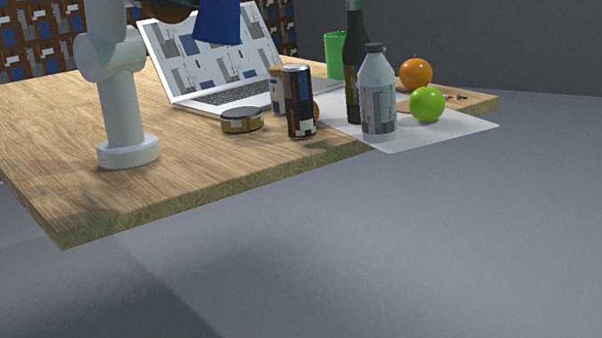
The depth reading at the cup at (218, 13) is 3 ft.
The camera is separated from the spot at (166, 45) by 5 ft.
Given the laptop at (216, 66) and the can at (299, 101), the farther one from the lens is the laptop.
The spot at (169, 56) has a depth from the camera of 5 ft.
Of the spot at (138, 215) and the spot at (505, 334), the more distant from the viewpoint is the spot at (505, 334).
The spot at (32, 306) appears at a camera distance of 8 ft.
